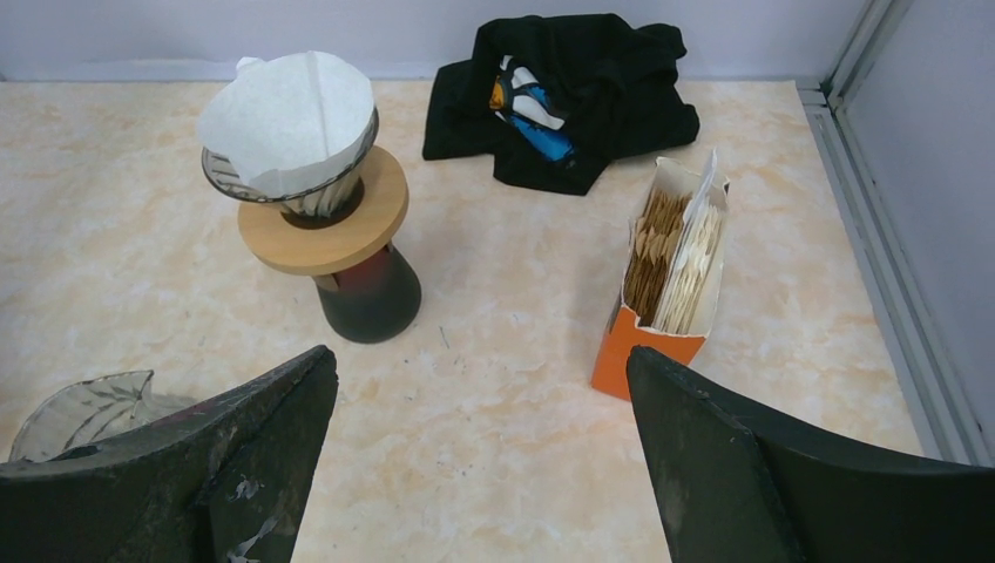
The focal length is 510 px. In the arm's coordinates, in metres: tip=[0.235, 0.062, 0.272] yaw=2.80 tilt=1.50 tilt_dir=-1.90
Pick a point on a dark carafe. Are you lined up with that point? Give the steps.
Dark carafe: pixel (370, 299)
Spot straight below the gripper: (518, 529)
Offset right in the image ≈ -0.115 m
Offset up in the image ≈ 0.163 m
Image right, in the arm's axes = (cos(yaw), sin(yaw)) = (cos(2.80), sin(2.80)) = (-0.942, 0.335)
Image up, in the arm's axes = (-sin(yaw), cos(yaw)) = (-0.335, -0.942)
Move = offset right · image right + offset up · image up = -0.115 · (-0.942, 0.335) + 0.163 · (-0.335, -0.942) = (0.054, -0.192) m
New position = tip + move = (0.235, 0.062) + (0.054, -0.192) = (0.289, -0.130) m
Distance to move = √(0.054² + (-0.192)²) = 0.199 m
Lined up (within 0.02 m)? 0.199 ≥ 0.02, so no
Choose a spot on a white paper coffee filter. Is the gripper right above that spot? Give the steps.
White paper coffee filter: pixel (288, 112)
Spot straight below the gripper: (518, 529)
Offset right in the image ≈ -0.140 m
Offset up in the image ≈ 0.218 m
Image right, in the arm's axes = (cos(yaw), sin(yaw)) = (cos(2.80), sin(2.80)) = (-0.942, 0.335)
Image up, in the arm's axes = (-sin(yaw), cos(yaw)) = (-0.335, -0.942)
Move = offset right · image right + offset up · image up = -0.140 · (-0.942, 0.335) + 0.218 · (-0.335, -0.942) = (0.059, -0.252) m
New position = tip + move = (0.235, 0.062) + (0.059, -0.252) = (0.294, -0.190) m
Distance to move = √(0.059² + (-0.252)²) = 0.259 m
Lined up (within 0.02 m)? 0.259 ≥ 0.02, so no
